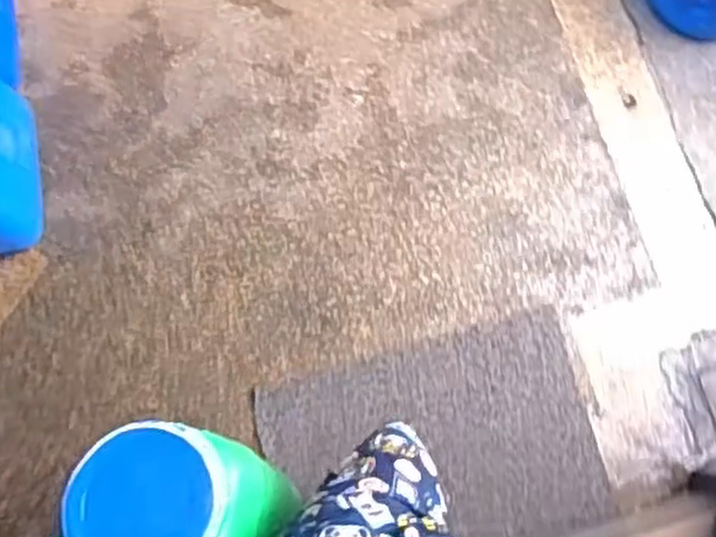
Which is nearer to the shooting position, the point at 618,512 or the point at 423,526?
the point at 423,526

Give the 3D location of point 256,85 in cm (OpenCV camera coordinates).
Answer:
(-21.2, -39.3, 165.3)

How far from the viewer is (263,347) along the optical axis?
1.549 metres

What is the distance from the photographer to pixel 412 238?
1.561 meters

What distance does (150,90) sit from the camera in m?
1.663

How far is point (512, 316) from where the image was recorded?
1.505 metres

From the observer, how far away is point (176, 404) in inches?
60.98

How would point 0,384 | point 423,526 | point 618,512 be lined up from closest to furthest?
1. point 423,526
2. point 618,512
3. point 0,384

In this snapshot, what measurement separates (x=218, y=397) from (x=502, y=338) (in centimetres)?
54.6

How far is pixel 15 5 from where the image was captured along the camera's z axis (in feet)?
5.501

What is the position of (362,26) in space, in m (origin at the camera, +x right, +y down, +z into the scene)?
(0.012, -0.531, 1.648)

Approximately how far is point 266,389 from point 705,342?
850mm

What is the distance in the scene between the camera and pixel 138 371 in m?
1.571

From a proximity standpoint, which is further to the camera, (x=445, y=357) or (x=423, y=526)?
(x=445, y=357)

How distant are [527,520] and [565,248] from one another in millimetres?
508

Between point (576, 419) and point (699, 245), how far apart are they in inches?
17.01

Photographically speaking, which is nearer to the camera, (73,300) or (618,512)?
(618,512)

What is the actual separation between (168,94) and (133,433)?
1.117m

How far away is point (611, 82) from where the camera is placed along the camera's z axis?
1.575 metres

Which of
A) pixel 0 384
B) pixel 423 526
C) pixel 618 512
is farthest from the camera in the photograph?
pixel 0 384

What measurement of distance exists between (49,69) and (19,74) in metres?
0.057

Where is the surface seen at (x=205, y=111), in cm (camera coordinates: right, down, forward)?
(-31.5, -33.5, 165.1)

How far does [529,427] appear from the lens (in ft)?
4.795
